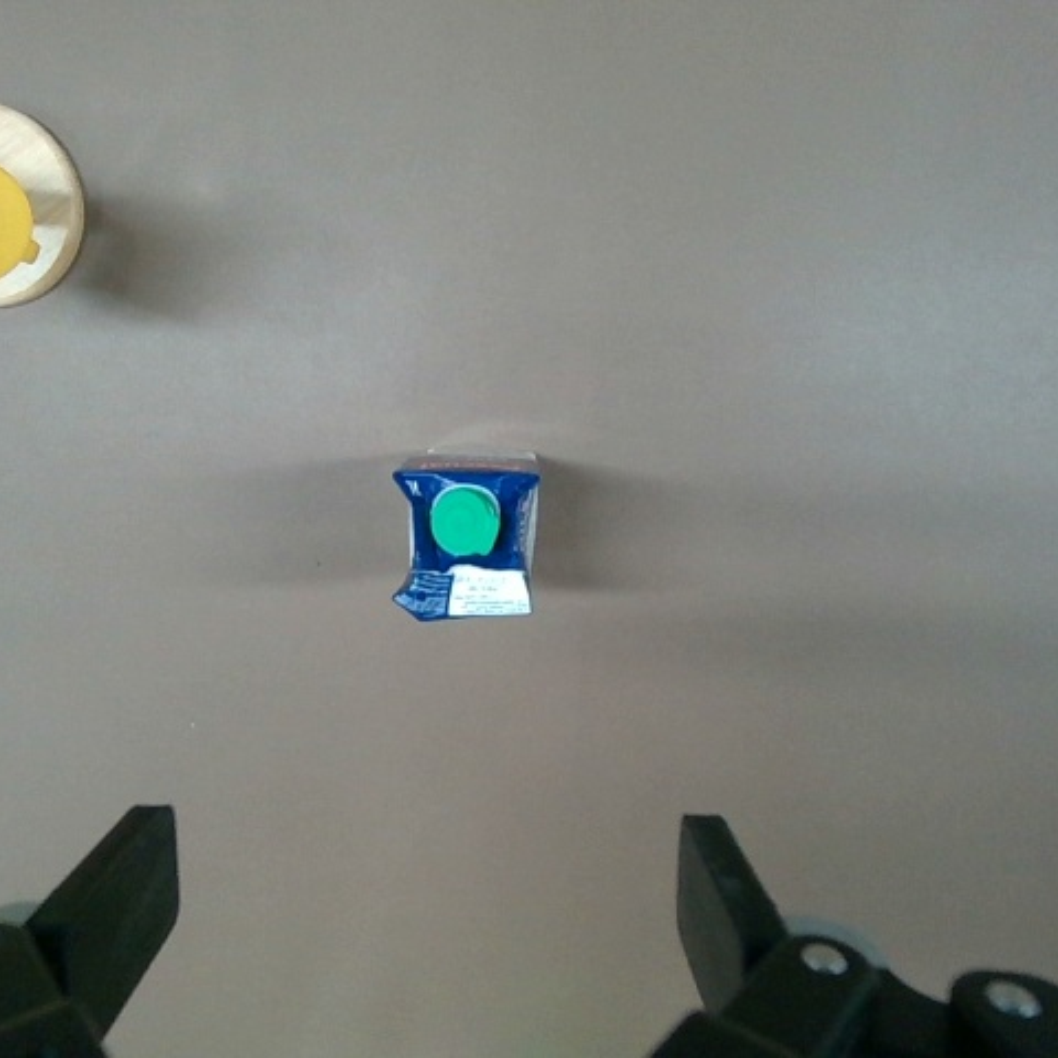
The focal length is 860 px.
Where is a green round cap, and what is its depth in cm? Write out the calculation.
Location: (463, 508)
Endpoints: (465, 486), (465, 556)
Size in pixels = 556 - 486 = 70 px
Real size ≈ 3.2 cm
Distance = focal length × real size / size in pixels = 860 × 3.2 / 70 = 39.3 cm
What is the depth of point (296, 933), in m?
0.65
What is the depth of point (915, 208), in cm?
56.0
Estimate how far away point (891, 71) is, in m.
0.55
